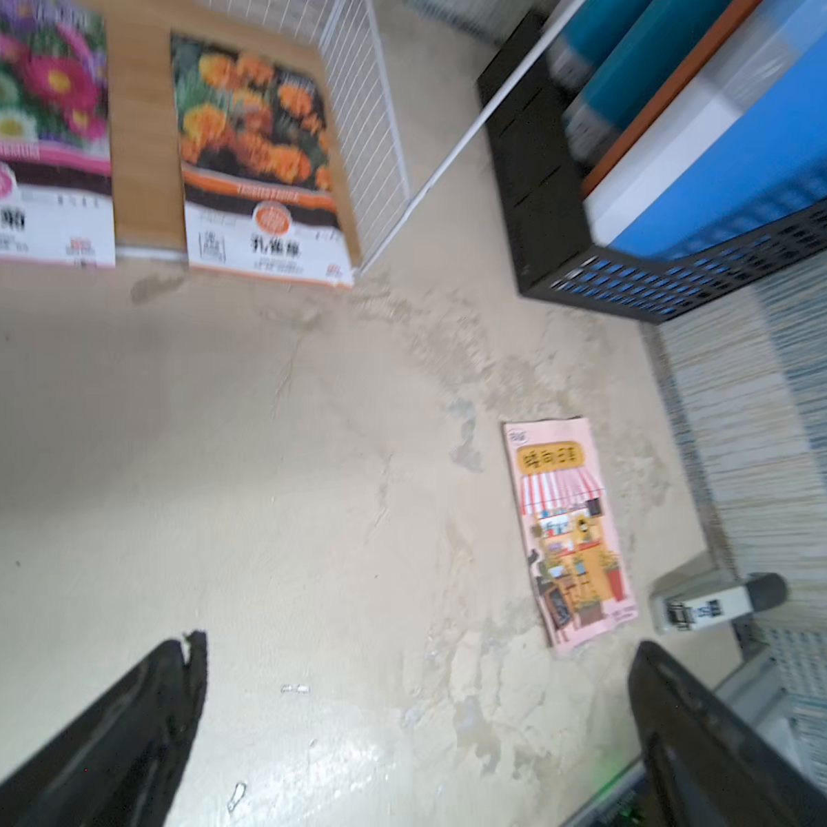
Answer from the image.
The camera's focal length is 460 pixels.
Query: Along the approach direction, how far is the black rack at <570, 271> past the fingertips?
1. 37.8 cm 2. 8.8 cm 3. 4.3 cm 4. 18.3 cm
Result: 1. 37.8 cm
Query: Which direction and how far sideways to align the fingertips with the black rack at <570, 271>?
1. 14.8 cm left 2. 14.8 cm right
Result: 2. 14.8 cm right
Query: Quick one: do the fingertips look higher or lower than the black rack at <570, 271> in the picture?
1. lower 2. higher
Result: 1. lower
